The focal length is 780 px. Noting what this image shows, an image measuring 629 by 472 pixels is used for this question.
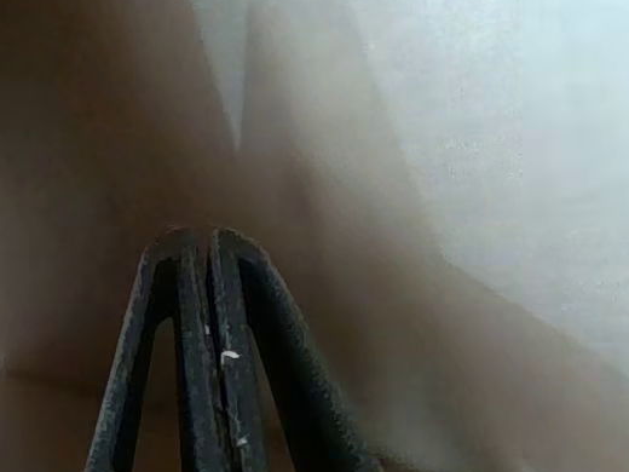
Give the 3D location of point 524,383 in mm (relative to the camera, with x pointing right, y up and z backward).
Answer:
(43, -31, -177)

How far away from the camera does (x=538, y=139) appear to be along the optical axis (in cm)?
15.5

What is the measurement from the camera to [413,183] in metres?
0.174

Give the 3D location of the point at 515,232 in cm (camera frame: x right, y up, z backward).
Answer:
(3.8, 0.0, -16.5)

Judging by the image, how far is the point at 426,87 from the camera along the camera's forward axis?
0.164 meters

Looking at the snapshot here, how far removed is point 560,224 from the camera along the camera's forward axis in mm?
159

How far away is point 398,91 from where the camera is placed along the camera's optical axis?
0.168 metres

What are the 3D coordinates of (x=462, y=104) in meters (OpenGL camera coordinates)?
(0.027, 0.025, -0.161)

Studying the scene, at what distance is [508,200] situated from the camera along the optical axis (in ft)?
0.535

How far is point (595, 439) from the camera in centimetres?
17.3

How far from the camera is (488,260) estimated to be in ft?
0.561

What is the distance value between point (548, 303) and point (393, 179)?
4.0 cm

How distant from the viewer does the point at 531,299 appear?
16.8 centimetres
